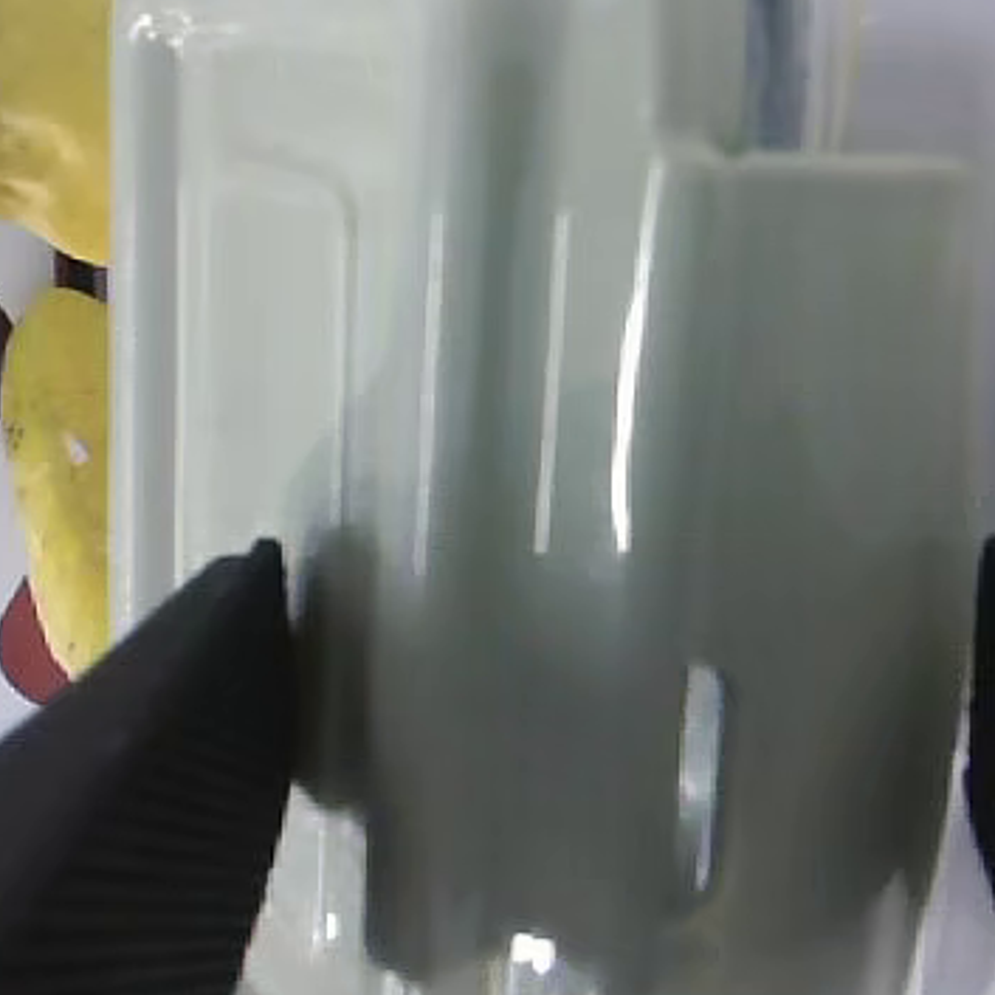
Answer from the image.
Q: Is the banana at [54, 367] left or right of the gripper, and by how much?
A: 12.1 cm to the left to line up with the banana at [54, 367].
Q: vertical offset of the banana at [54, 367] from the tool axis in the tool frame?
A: The TCP, moving up or down in the gripper frame to center on the banana at [54, 367], needs to go 5.6 cm down.
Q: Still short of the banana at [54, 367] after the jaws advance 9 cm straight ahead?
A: Yes
